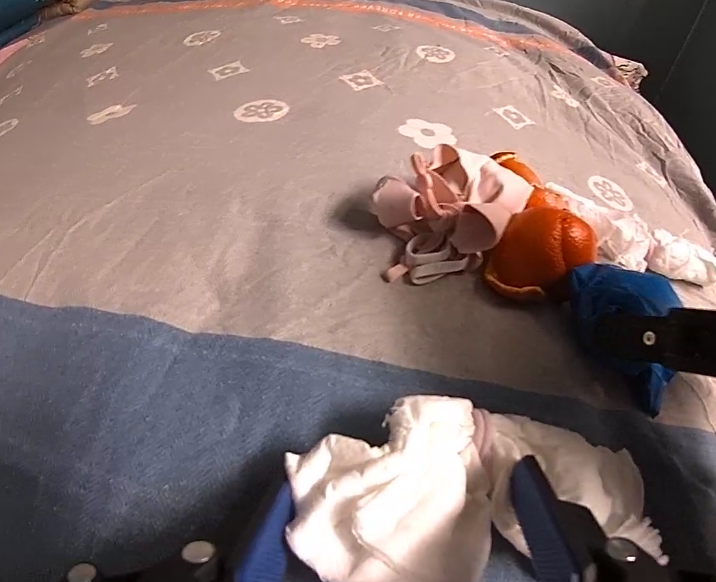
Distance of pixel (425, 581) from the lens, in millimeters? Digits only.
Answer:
84
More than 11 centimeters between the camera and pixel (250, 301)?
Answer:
Yes.
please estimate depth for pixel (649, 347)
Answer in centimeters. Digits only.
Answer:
12.9
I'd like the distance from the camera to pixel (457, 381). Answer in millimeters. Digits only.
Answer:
156
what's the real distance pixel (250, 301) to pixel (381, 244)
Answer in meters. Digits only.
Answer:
0.072
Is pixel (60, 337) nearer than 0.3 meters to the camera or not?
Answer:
Yes.
